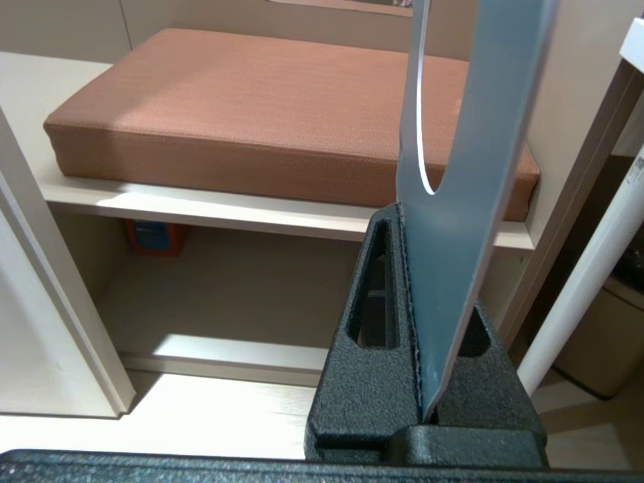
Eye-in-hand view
As far as I can tell, the cushion at <280, 114> is 630 mm from the camera.
Along the camera's viewing axis, point <117, 314> is 911 mm out.
Seen from the camera, point <253, 62> lies at a depth of 775 mm.
